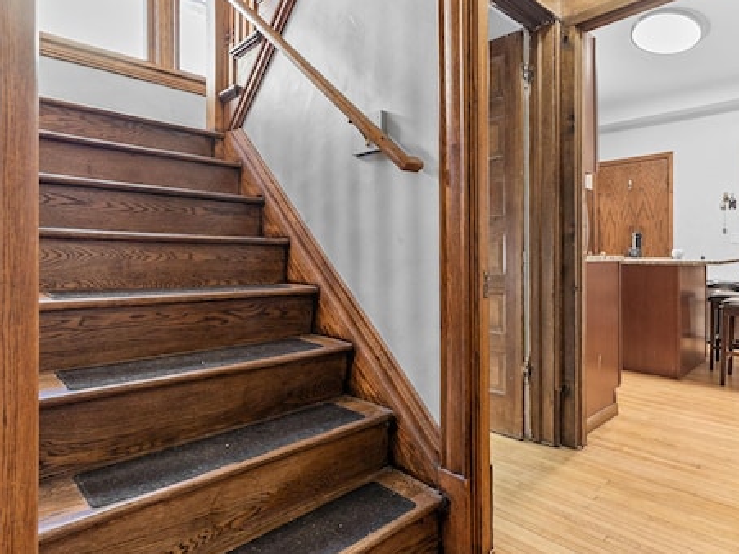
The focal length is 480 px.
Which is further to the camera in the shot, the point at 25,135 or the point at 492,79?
the point at 492,79

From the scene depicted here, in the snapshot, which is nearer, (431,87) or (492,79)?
(431,87)

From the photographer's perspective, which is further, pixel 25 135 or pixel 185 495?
pixel 185 495

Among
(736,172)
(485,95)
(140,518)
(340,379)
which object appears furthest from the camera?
(736,172)

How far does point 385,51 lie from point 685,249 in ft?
15.7

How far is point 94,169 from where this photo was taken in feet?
6.78

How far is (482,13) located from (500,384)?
174 centimetres

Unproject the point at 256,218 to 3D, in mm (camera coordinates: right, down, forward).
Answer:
(-514, -274, 2270)

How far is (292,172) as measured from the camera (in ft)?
6.99

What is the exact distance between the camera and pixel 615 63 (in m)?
4.07

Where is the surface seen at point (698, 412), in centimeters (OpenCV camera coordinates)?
(186, 76, 255)

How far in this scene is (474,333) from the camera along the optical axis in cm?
134

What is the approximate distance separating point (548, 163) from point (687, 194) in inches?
150

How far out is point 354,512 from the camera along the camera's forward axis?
1.35m

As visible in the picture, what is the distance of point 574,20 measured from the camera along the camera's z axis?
209 centimetres

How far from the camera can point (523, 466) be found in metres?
2.04

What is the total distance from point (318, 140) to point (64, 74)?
6.66 ft

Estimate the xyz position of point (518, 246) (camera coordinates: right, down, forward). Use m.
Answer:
(0.73, -0.15, 2.26)

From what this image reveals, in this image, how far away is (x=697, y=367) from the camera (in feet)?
11.4

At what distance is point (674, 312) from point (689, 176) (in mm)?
2527

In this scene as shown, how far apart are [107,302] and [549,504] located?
1612 mm

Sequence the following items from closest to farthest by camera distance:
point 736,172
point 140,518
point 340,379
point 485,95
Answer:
point 140,518, point 485,95, point 340,379, point 736,172

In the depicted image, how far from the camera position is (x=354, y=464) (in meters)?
1.47
